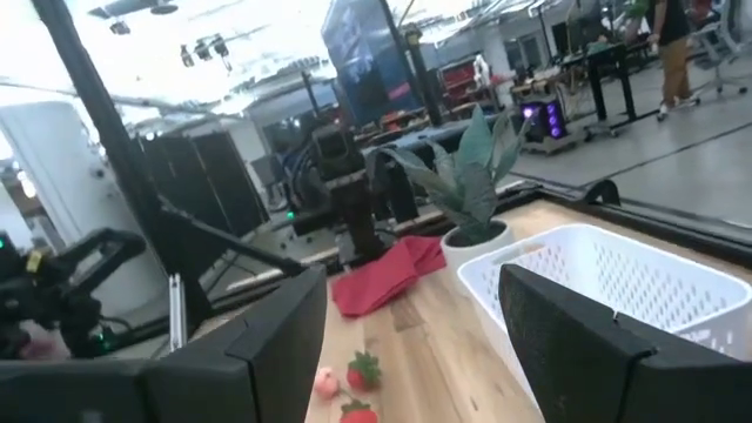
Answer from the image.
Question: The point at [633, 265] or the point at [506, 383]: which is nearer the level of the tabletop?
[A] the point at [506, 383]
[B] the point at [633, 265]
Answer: [A]

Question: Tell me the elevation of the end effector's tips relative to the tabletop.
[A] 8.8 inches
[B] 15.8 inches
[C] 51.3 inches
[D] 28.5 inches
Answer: [A]

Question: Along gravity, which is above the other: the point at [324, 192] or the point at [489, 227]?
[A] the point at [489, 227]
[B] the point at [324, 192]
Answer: [B]

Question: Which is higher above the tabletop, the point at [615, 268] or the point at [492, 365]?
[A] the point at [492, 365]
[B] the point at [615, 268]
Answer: [B]

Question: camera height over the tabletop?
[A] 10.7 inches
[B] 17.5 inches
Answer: [A]

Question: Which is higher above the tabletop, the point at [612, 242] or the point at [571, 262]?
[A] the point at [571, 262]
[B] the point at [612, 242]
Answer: [B]

